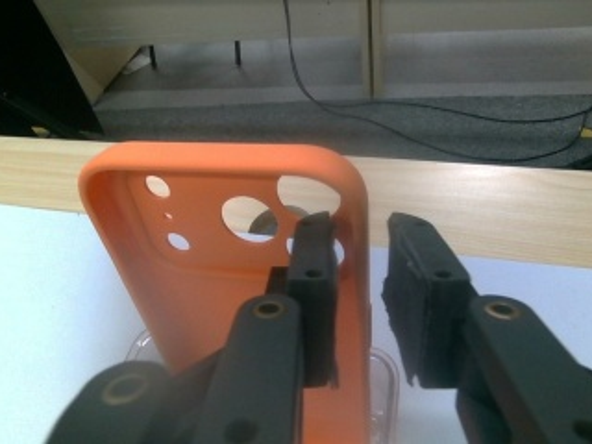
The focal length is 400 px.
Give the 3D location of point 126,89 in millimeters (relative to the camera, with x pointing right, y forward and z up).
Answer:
(-749, 1841, 590)

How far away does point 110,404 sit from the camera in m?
0.055

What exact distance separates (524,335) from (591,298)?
0.196 m

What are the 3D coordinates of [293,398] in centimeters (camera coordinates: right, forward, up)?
(0.0, 5.1, -2.2)

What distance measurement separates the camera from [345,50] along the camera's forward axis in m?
1.719

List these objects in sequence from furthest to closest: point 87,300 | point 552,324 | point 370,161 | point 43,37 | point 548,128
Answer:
point 548,128 > point 43,37 > point 370,161 > point 87,300 > point 552,324

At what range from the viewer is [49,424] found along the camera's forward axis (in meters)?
0.220

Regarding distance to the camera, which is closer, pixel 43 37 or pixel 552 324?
pixel 552 324

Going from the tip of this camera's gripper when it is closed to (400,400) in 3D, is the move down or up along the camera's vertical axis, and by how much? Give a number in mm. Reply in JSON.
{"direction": "down", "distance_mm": 82}

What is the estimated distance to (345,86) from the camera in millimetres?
1590

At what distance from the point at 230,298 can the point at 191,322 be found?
2.2cm

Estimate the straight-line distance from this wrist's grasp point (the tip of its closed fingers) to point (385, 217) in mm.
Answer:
186

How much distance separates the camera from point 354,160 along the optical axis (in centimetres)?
33.5

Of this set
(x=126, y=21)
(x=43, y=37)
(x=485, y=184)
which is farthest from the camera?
(x=126, y=21)

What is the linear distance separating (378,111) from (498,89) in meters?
0.452

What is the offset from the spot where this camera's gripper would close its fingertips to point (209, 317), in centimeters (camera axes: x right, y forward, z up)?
(-4.4, 1.8, -2.4)

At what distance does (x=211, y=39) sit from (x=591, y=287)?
1414mm

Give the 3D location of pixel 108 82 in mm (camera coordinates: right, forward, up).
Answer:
(-841, 1866, 630)

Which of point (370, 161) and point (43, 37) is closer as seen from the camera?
point (370, 161)

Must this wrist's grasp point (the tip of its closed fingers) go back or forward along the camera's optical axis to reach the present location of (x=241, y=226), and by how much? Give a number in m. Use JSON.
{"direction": "forward", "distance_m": 0.189}

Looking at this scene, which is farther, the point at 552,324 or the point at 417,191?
the point at 417,191

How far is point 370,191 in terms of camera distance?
31.0 centimetres

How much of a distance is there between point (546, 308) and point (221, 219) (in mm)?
197

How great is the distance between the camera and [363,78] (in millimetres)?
1452

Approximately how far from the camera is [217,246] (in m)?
0.103

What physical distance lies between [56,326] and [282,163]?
0.231 metres

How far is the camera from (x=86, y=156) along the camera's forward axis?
0.402 m
